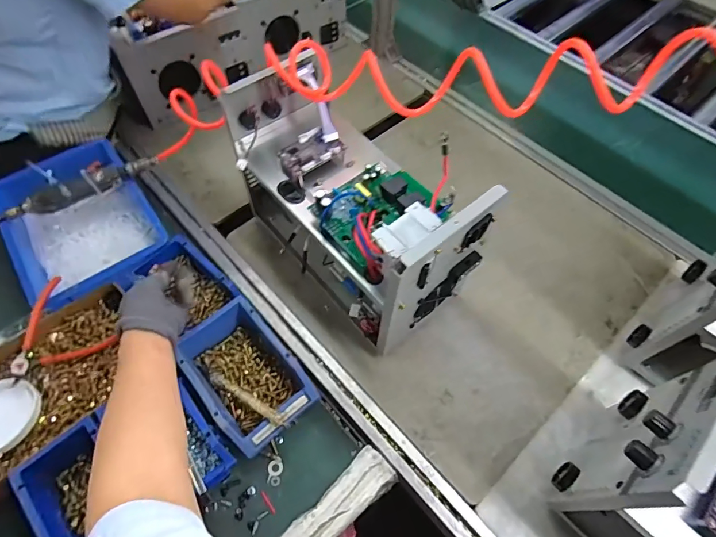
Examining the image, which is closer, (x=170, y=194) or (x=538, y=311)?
(x=538, y=311)

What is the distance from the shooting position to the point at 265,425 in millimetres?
558

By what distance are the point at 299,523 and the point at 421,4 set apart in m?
1.31

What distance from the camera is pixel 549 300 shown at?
0.73 metres

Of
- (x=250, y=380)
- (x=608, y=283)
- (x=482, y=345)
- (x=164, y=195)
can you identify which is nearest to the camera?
(x=250, y=380)

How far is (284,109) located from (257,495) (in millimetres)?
556

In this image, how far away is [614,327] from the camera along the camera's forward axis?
0.70 metres

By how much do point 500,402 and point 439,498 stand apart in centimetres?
16.6

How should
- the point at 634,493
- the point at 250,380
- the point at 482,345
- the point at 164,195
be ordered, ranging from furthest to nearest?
1. the point at 164,195
2. the point at 482,345
3. the point at 250,380
4. the point at 634,493

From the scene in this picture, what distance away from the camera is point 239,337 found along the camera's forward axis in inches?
25.20

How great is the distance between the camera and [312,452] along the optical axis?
1.902 feet

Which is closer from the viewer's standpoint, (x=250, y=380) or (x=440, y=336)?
(x=250, y=380)

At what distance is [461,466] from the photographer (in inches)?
23.39

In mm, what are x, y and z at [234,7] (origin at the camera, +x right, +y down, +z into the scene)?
(-253, -534, 863)

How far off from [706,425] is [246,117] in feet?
2.07

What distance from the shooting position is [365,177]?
1.923ft

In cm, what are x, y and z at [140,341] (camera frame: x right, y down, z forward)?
(-22.8, 7.7, 44.1)

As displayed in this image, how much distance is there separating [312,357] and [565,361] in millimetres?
405

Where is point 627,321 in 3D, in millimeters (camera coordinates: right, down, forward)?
(447, 88, 698)

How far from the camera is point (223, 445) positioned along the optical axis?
0.53 m

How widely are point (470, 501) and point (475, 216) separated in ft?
1.28

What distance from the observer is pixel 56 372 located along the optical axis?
0.58 m

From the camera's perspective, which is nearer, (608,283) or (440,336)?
(440,336)
